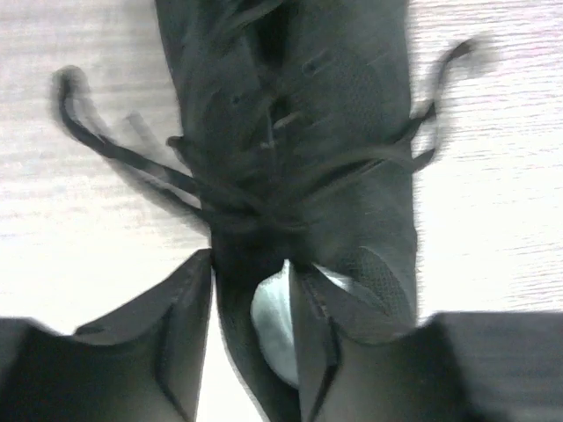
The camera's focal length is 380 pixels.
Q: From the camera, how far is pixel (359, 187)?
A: 13.9cm
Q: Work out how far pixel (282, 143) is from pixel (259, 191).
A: 1.8cm
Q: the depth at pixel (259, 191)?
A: 12.9cm
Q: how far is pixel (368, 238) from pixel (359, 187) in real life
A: 1.9cm
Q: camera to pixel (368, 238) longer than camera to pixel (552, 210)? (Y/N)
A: N
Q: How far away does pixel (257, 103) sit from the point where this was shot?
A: 12.9cm
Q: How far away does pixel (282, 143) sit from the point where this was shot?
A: 12.9cm
